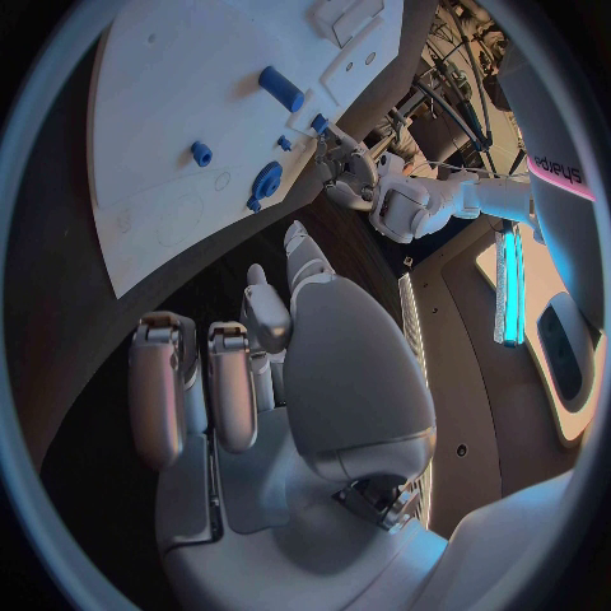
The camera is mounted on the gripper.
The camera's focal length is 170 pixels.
viewer distance to the point at [253, 220]: 393 mm
nearer to lens (the point at [317, 126] / the point at [177, 222]): the point at [177, 222]
point-to-point distance the point at [189, 266]–the point at [177, 285]: 39 mm
farther of the point at [290, 141] and the point at [177, 285]: the point at [177, 285]
the point at [271, 169] depth estimate: 239 mm
the point at [189, 266] z distance from camera: 271 mm
the point at [253, 220] → the point at [290, 141] length: 195 mm
Distance (the point at [317, 126], the point at [271, 169]): 93 mm
